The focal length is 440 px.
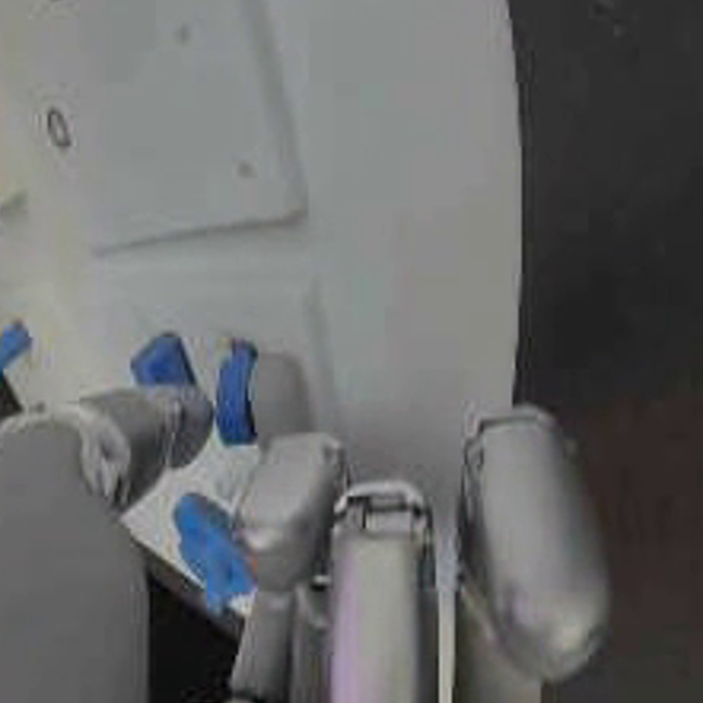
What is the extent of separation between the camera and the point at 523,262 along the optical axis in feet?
0.298

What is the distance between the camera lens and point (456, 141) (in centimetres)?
8.6

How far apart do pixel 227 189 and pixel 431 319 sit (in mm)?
57

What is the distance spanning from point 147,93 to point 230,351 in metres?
0.065

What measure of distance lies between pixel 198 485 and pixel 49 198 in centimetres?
13.4

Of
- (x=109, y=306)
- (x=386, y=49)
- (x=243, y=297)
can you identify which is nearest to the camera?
(x=386, y=49)

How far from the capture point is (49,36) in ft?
0.348

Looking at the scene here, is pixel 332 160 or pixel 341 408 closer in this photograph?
pixel 332 160

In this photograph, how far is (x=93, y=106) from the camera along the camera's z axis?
112 millimetres

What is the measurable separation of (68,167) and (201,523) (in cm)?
14.9

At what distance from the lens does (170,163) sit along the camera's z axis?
11.1 centimetres

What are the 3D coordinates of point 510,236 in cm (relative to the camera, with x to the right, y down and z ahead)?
(3.4, -2.0, 9.0)

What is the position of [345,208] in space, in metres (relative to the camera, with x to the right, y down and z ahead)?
(-0.001, -0.027, 0.104)

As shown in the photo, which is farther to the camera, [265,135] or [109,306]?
[109,306]

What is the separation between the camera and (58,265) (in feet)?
0.577

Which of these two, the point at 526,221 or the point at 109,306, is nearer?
the point at 526,221

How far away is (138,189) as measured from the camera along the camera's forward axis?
0.121 meters

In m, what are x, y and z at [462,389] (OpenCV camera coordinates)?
(0.029, 0.007, 0.111)

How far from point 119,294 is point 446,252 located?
0.129m

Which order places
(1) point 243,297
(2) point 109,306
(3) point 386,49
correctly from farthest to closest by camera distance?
(2) point 109,306 > (1) point 243,297 > (3) point 386,49

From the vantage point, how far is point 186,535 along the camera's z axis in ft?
0.695

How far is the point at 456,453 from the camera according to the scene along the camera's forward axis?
0.119 m

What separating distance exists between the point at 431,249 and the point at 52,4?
4.93 inches
